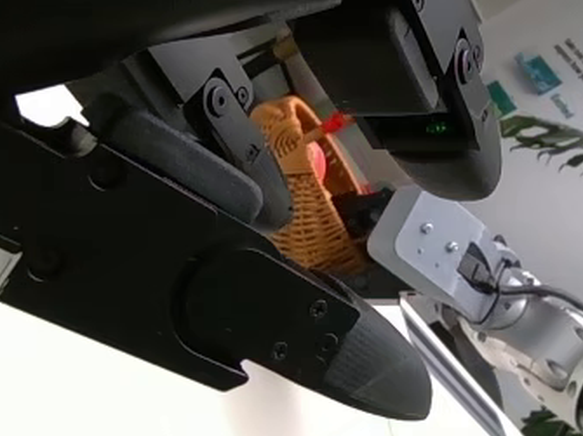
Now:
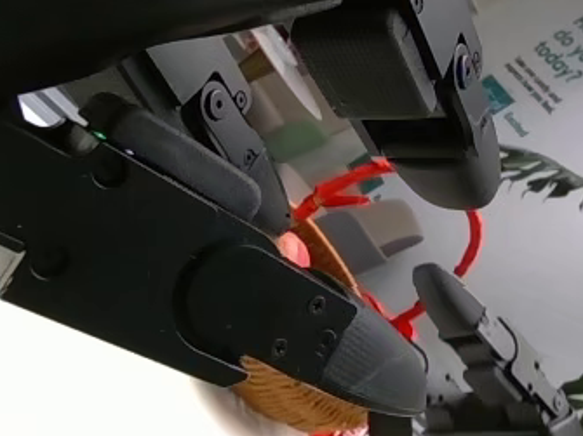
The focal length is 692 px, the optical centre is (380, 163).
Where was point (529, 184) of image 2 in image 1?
[567, 160]
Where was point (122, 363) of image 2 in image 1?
hidden
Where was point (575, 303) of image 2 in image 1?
out of view
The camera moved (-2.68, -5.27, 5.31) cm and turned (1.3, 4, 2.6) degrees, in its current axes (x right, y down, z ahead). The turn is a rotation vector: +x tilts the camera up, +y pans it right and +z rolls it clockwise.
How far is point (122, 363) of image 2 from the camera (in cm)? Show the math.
Match in image 1: hidden, so can't triangulate
Depth by eye: about 40.2 cm
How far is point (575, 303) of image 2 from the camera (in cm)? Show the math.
Match in image 1: out of view, so can't triangulate
Depth by eye: about 291.8 cm
